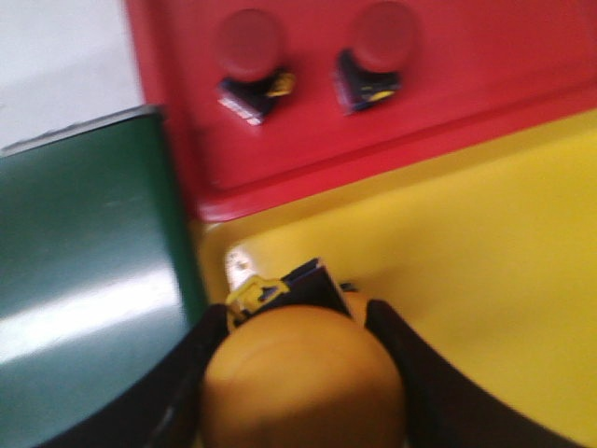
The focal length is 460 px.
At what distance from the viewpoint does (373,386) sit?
81mm

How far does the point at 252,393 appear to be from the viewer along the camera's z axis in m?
0.080

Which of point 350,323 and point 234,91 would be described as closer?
point 350,323

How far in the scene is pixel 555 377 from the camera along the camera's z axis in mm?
308

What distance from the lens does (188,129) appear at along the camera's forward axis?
0.302 metres

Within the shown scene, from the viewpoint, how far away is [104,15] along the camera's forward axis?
1.048ft

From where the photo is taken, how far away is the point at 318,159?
1.025 ft

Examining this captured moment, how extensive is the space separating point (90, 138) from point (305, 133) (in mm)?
137

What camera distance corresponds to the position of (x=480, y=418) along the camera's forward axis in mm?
67

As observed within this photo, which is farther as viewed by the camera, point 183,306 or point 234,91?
point 234,91

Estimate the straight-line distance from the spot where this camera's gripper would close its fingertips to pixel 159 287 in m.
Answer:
0.138

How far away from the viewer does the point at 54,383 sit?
227 mm

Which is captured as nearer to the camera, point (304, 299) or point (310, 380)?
point (310, 380)

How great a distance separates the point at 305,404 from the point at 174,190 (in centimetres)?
18.3

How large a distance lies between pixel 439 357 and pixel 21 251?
21.9 cm

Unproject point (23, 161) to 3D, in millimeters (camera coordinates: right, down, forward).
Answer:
(-138, -26, 235)

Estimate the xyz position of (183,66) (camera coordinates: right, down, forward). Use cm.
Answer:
(-7.7, -10.0, 31.5)

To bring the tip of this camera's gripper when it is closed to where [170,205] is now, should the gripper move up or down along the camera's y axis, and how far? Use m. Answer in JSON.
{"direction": "up", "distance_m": 0.036}

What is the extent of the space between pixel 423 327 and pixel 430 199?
8.6 cm

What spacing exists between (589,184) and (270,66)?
0.785 feet

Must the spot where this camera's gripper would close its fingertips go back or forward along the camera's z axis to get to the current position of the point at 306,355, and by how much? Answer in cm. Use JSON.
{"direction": "back", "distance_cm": 3.4}

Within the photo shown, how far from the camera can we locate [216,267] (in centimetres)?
28.8

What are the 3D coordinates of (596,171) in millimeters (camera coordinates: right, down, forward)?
(211, -29, 325)

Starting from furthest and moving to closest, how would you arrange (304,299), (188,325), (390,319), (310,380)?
(188,325) → (304,299) → (390,319) → (310,380)

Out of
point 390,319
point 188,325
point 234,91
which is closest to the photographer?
point 390,319

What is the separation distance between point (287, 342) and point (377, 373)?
1.7 centimetres

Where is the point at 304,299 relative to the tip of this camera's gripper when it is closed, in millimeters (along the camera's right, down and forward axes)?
(-1, -9, 8)
